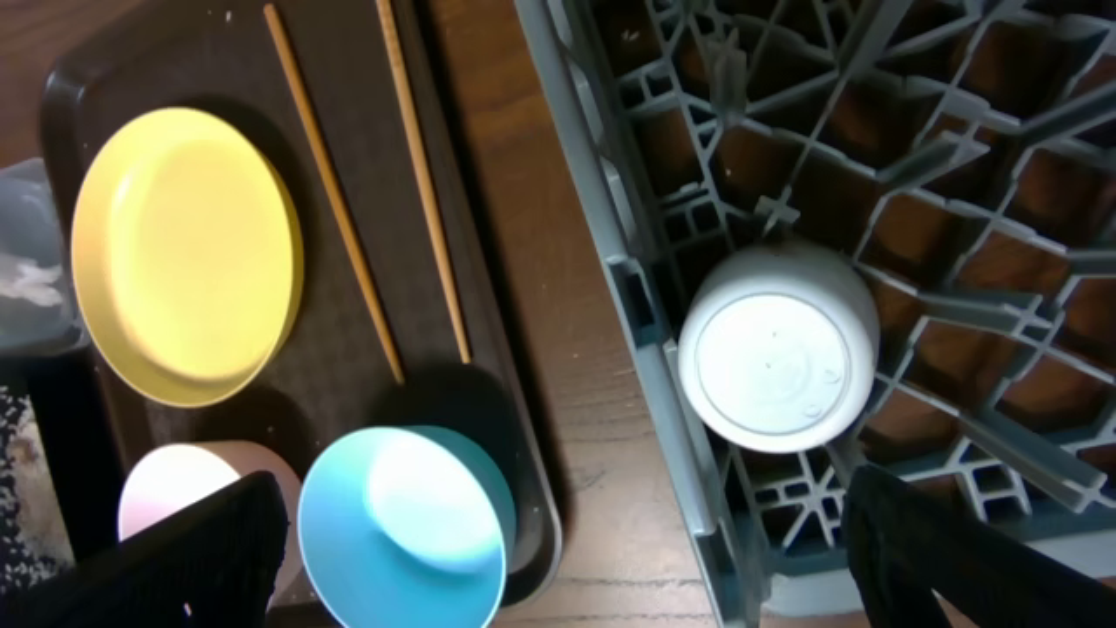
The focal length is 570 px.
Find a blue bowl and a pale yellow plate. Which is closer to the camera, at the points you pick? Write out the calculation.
Blue bowl: at (405, 505), depth ≈ 32.7 cm
Pale yellow plate: at (187, 241), depth ≈ 36.4 cm
Compare the depths: 32.7 < 36.4
Answer: blue bowl
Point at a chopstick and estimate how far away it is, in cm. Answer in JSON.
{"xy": [361, 262], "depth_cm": 32.6}
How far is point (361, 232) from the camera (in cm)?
32.8
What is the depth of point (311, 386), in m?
0.347
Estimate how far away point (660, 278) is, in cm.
25.6
